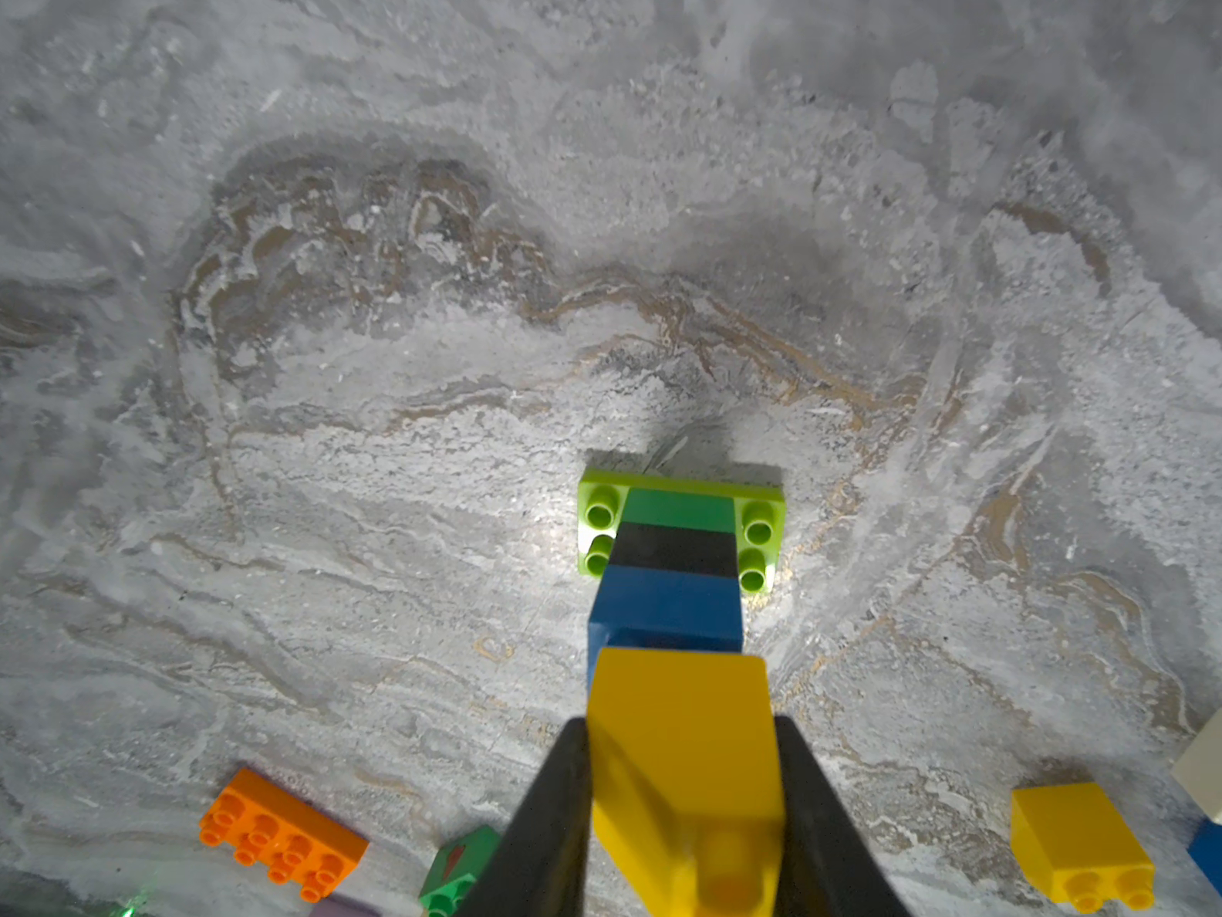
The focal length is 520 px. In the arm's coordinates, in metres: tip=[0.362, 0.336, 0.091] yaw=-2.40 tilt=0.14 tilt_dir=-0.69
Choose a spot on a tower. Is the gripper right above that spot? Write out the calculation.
Tower: pixel (663, 601)
Spot straight below the gripper: (687, 749)
Offset right in the picture ≈ -0.006 m
Offset up in the picture ≈ 0.015 m
Picture right, in the arm's axes = (cos(yaw), sin(yaw)) = (cos(-2.40), sin(-2.40)) = (-0.737, -0.675)
Picture up, in the arm's axes = (-sin(yaw), cos(yaw)) = (0.675, -0.737)
Move = offset right × picture right + offset up × picture up = -0.006 × (-0.737, -0.675) + 0.015 × (0.675, -0.737) = (0.015, -0.007) m
Target = tip + move = (0.362, 0.336) + (0.015, -0.007) = (0.377, 0.329) m
Distance to move = √(0.015² + (-0.007)²) = 0.017 m
Lined up (within 0.02 m)? 0.017 < 0.02, so yes
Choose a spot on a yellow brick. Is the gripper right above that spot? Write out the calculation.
Yellow brick: pixel (679, 688)
Spot straight below the gripper: (687, 749)
Offset right in the picture ≈ -0.001 m
Offset up in the picture ≈ 0.015 m
Picture right, in the arm's axes = (cos(yaw), sin(yaw)) = (cos(-2.40), sin(-2.40)) = (-0.737, -0.675)
Picture up, in the arm's axes = (-sin(yaw), cos(yaw)) = (0.675, -0.737)
Move = offset right × picture right + offset up × picture up = -0.001 × (-0.737, -0.675) + 0.015 × (0.675, -0.737) = (0.011, -0.010) m
Target = tip + move = (0.362, 0.336) + (0.011, -0.010) = (0.373, 0.326) m
Distance to move = √(0.011² + (-0.010)²) = 0.015 m
Lined up (within 0.02 m)? 0.015 < 0.02, so yes
